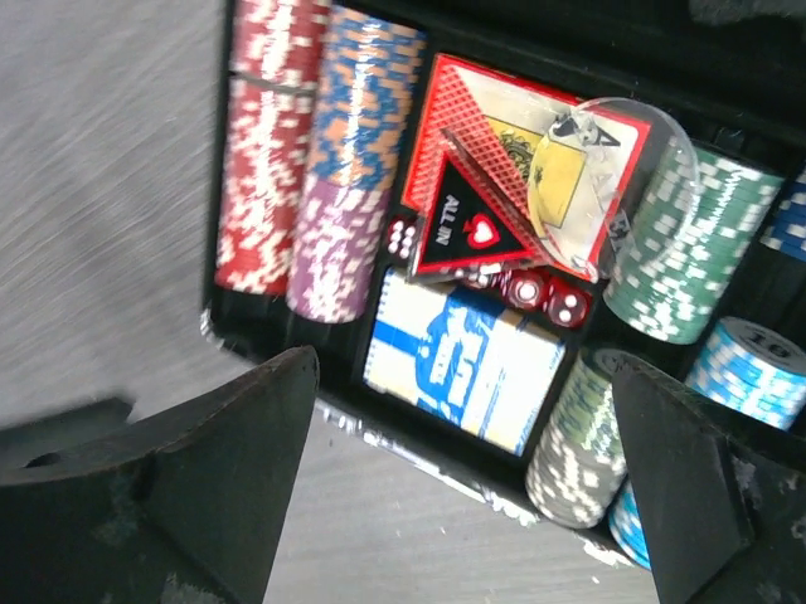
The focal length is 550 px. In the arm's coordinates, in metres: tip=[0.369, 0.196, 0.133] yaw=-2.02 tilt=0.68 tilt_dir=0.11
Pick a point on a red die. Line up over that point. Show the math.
Red die: at (567, 305)
Going straight down, the gripper lands at: (551, 278)
Offset right in the image ≈ 0.007 m
Offset up in the image ≈ -0.011 m
Image right, in the arm's axes = (cos(yaw), sin(yaw)) = (cos(-2.02), sin(-2.02)) = (-0.434, -0.901)
Image up, in the arm's axes = (-sin(yaw), cos(yaw)) = (0.901, -0.434)
Move = offset right × image right + offset up × image up = 0.007 × (-0.434, -0.901) + (-0.011) × (0.901, -0.434) = (-0.013, -0.002) m
Target = tip + move = (0.369, 0.196) + (-0.013, -0.002) = (0.356, 0.194) m
Distance to move = √((-0.013)² + (-0.002)²) = 0.013 m
Lined up already (within 0.02 m)? 0.013 < 0.02, so yes
